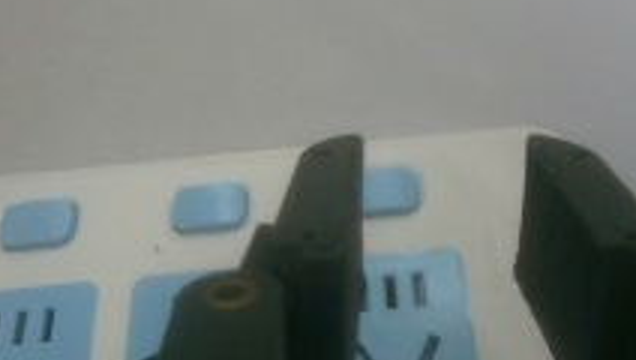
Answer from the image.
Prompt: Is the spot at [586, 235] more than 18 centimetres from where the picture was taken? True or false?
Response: false

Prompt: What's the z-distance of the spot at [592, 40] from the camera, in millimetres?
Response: 210

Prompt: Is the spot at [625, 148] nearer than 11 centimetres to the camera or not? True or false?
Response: false

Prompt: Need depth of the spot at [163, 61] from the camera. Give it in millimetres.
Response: 224

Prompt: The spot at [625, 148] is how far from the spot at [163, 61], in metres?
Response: 0.153

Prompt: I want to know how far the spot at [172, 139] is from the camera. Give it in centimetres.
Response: 21.1

